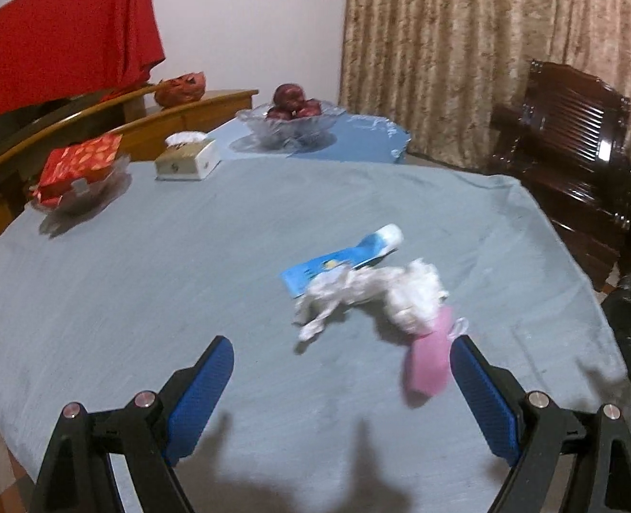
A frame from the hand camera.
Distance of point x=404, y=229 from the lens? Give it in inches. About 14 in
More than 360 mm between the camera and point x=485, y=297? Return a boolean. False
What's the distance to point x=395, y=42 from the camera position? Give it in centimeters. About 177 cm
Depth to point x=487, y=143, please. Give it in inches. About 69 in
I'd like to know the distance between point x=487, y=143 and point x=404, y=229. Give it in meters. About 1.93 m
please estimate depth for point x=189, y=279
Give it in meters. About 0.31 m
